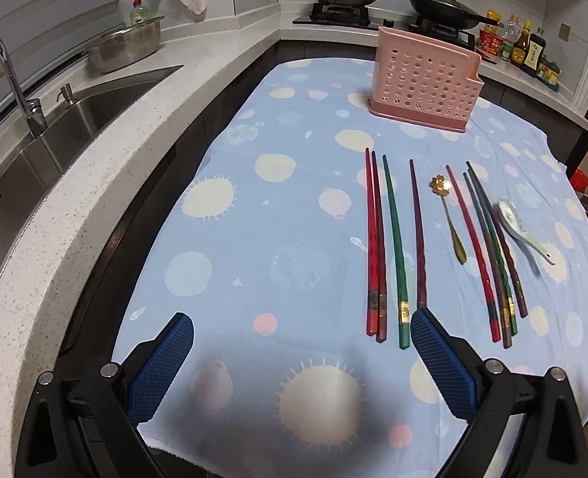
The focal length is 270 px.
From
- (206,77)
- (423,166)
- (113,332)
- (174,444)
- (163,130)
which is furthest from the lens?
(206,77)

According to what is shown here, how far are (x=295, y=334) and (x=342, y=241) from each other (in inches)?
3.83

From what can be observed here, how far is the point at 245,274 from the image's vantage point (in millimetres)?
230

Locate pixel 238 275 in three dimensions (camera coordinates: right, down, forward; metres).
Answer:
(-0.049, 0.032, 0.229)

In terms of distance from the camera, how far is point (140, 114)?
0.30 m

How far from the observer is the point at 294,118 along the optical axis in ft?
1.22

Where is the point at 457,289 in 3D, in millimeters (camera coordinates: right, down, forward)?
(154, 48, 213)

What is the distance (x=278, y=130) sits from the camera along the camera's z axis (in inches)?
13.95

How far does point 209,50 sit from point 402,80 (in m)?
0.45

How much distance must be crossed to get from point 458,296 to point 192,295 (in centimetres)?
24.1

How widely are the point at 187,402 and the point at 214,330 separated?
64 millimetres

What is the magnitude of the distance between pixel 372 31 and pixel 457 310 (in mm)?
860

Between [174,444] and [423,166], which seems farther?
[423,166]

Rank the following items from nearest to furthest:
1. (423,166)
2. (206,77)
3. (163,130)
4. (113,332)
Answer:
1. (113,332)
2. (163,130)
3. (423,166)
4. (206,77)

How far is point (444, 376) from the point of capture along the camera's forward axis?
0.07 meters

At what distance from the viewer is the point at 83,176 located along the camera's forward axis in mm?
225

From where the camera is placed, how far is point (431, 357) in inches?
3.38

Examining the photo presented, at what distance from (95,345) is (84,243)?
102mm

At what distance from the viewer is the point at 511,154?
0.35 m

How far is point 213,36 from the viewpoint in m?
0.61

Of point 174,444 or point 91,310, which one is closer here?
point 174,444

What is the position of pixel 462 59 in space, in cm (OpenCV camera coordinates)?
(24.9, -26.5, 26.9)

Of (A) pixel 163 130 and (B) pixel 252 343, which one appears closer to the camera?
(B) pixel 252 343
